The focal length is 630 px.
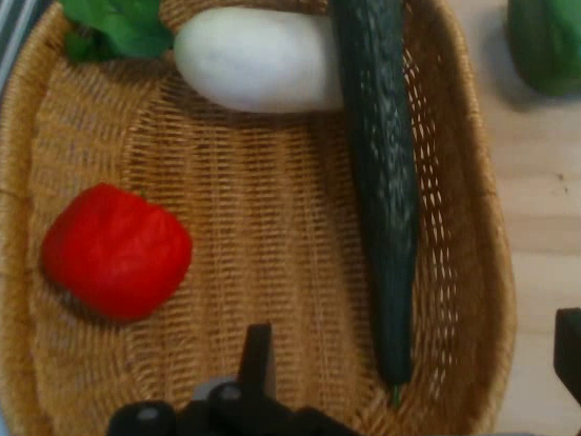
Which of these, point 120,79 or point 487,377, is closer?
point 487,377

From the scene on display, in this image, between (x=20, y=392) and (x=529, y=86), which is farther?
(x=529, y=86)

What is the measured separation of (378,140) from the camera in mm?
343

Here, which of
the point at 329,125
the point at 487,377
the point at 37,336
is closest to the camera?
the point at 487,377

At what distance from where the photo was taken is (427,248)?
36.6 centimetres

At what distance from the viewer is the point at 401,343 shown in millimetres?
348

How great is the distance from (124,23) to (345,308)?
0.717 feet

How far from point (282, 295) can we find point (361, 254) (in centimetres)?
5.4

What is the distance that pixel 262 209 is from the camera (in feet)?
1.31

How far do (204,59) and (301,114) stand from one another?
74mm

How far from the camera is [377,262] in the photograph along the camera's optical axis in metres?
0.35

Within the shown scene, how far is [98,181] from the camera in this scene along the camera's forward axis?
408 mm

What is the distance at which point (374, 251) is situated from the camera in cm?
34.9

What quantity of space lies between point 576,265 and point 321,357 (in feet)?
0.52

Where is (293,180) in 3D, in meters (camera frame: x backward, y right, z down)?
(-0.403, 0.002, -0.024)

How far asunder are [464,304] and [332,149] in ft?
0.44

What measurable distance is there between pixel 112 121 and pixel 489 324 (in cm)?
26.8

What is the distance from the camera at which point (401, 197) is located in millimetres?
342

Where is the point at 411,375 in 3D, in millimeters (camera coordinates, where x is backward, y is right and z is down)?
(-351, 67, 87)

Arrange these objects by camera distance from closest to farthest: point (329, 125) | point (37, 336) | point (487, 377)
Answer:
point (487, 377) < point (37, 336) < point (329, 125)

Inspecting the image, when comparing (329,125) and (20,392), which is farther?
(329,125)

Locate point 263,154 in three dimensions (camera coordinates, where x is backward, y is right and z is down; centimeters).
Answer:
(-41.2, -1.7, -4.1)

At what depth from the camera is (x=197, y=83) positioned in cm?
38.6
